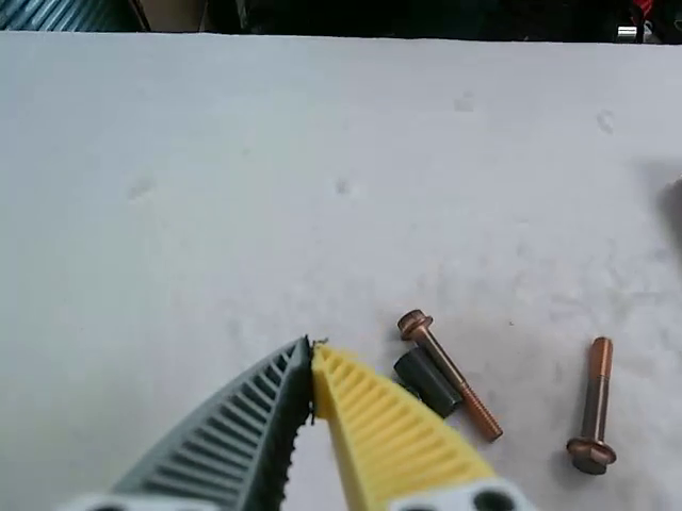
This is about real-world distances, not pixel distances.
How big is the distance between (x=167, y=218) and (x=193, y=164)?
54mm

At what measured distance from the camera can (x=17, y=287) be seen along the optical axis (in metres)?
0.31

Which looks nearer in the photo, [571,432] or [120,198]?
[571,432]

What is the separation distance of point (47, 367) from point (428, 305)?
22.1cm

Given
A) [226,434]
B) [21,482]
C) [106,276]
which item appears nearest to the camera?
[226,434]

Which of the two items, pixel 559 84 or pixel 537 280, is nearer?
pixel 537 280

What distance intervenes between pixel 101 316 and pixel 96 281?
0.03 meters

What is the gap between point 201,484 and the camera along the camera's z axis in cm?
8.2

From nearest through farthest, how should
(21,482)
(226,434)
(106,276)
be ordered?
(226,434) → (21,482) → (106,276)

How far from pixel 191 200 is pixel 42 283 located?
10.8cm

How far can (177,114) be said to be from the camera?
403 millimetres

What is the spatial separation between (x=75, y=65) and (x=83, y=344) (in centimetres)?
30.8

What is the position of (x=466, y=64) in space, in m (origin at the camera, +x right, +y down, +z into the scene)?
(0.105, -0.165, 0.412)

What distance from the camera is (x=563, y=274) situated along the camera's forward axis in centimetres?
29.1

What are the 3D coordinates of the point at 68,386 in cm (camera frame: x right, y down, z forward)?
(-15.2, 7.1, 26.7)

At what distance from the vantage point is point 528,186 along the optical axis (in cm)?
32.8

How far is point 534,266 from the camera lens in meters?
0.29

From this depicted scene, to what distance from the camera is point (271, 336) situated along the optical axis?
10.96 inches

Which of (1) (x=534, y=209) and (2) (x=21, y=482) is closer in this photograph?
(2) (x=21, y=482)

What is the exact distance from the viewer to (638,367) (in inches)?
10.02

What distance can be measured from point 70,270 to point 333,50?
0.29 metres

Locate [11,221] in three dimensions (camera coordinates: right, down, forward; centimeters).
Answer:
(-23.6, -2.6, 34.3)

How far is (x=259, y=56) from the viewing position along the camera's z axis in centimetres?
44.3
